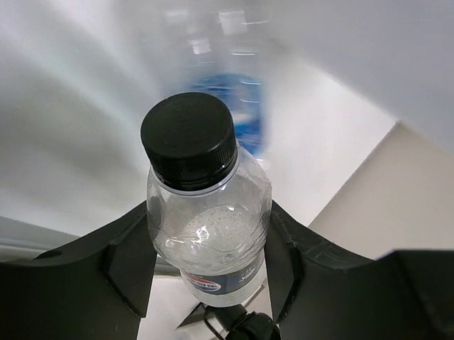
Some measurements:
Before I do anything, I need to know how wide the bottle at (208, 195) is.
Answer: 0.054 m.
